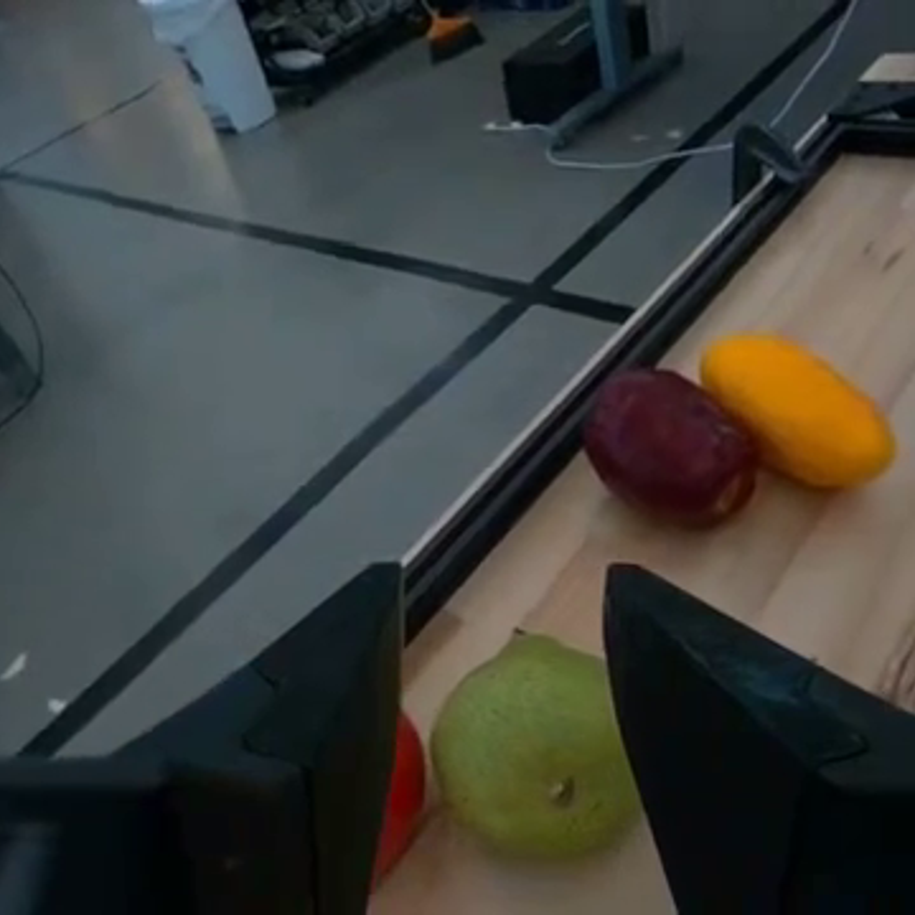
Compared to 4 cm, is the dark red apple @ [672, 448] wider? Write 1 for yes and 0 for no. 1
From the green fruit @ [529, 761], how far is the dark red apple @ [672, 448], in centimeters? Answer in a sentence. I get 16.6 cm.
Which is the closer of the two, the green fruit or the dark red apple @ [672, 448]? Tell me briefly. the green fruit
